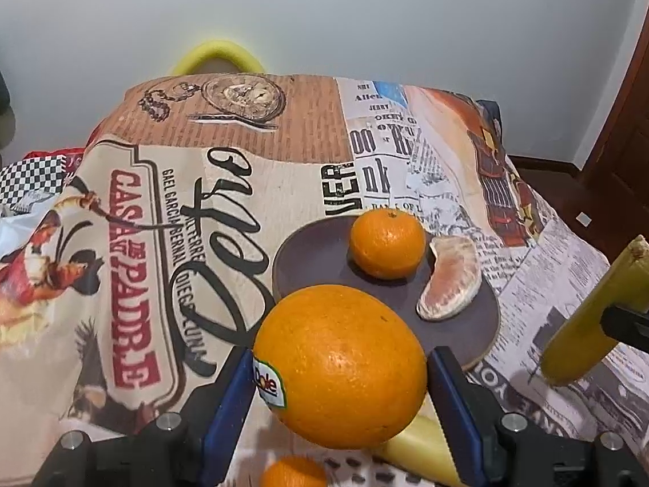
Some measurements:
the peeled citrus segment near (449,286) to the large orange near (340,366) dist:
21 centimeters
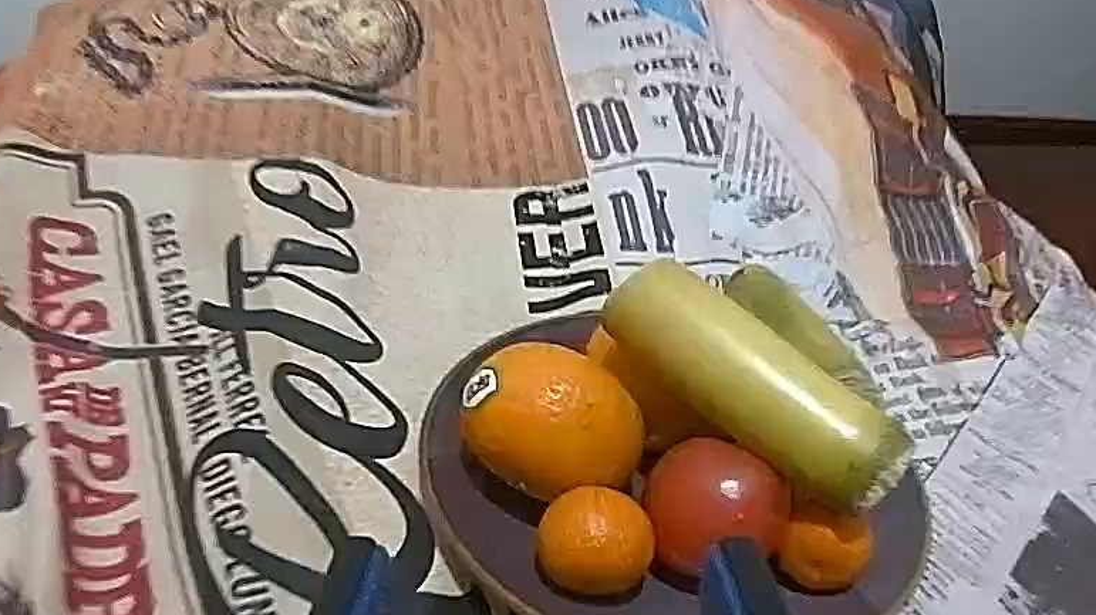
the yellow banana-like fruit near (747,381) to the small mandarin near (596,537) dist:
7 centimeters
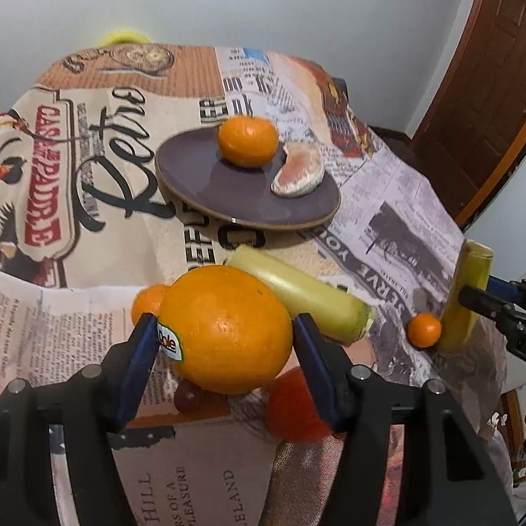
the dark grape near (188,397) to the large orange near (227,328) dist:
7 centimeters
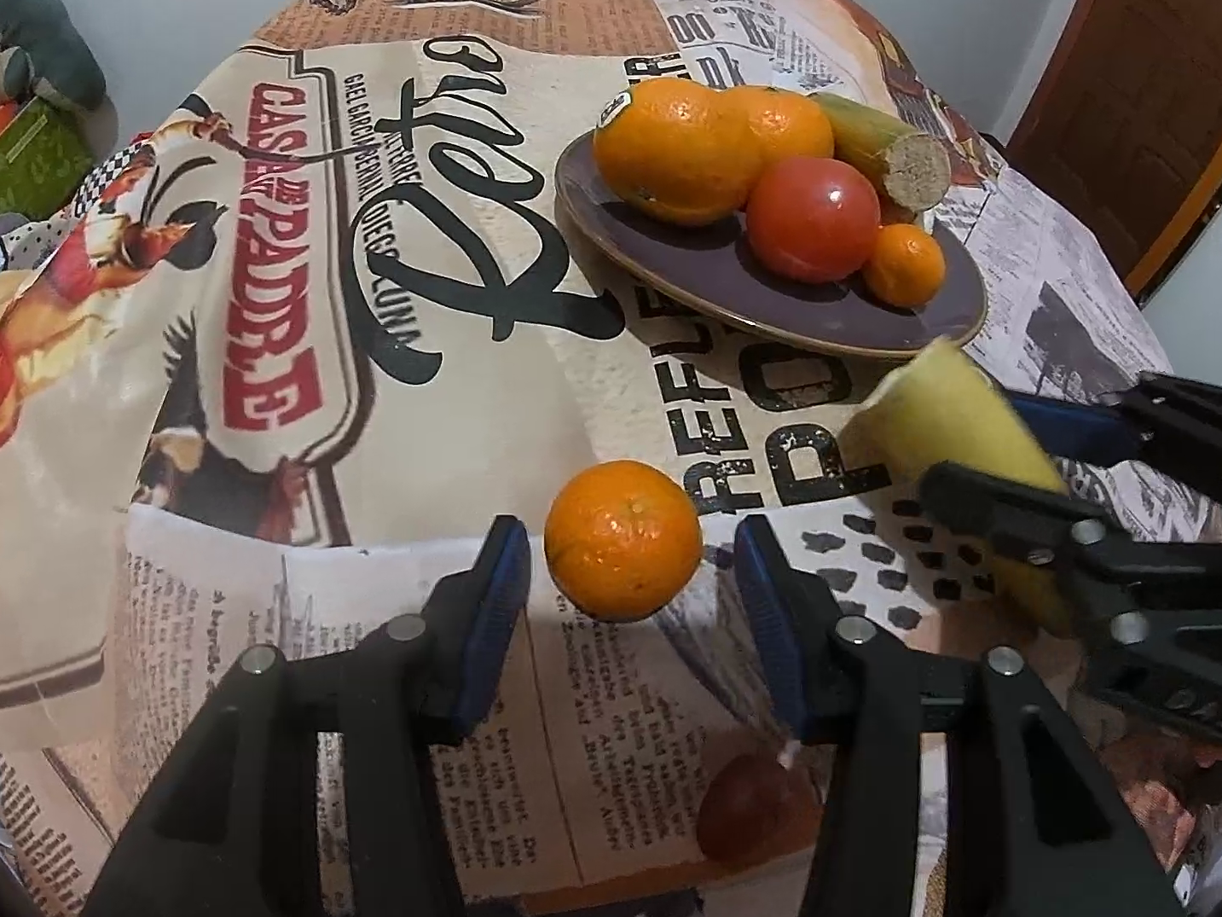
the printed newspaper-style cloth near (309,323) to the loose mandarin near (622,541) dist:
14 centimeters
